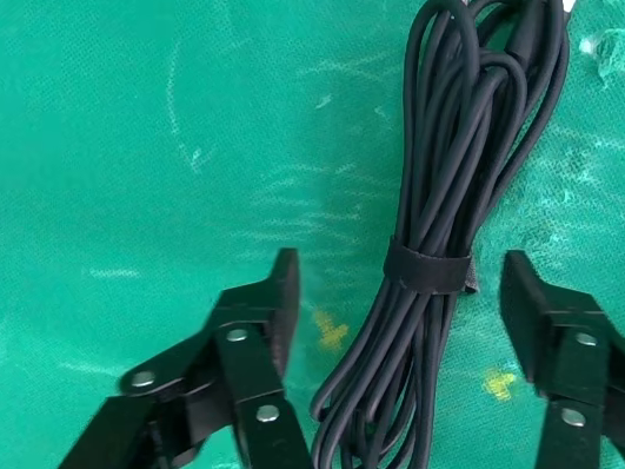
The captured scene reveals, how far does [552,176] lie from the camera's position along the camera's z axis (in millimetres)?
157

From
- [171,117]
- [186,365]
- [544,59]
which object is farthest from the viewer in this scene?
[171,117]

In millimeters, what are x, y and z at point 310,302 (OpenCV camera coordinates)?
(0, 24, 183)

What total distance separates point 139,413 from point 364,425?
8.4cm

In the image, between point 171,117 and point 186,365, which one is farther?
point 171,117

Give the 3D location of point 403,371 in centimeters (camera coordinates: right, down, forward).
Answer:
(2.9, 4.4, 16.2)

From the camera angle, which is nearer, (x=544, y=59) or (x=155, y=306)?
(x=544, y=59)

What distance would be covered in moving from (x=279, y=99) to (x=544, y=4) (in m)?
0.086

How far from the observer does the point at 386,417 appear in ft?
0.528

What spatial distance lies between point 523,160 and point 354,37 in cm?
6.5

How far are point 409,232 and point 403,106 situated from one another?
0.041m

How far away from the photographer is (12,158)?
19.7cm

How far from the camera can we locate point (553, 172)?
157mm

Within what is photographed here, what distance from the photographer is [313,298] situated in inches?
7.19

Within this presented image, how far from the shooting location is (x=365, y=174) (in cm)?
17.0

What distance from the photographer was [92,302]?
0.663ft

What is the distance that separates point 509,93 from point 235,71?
3.44 inches

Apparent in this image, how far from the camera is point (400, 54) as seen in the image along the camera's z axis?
16.1cm

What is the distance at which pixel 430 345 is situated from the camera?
0.157 metres

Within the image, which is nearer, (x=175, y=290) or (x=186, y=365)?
(x=186, y=365)

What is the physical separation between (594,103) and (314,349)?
0.410 feet

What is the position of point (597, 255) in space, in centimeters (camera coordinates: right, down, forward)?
(9.4, 0.7, 15.9)

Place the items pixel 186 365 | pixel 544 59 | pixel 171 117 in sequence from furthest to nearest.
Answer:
1. pixel 171 117
2. pixel 544 59
3. pixel 186 365
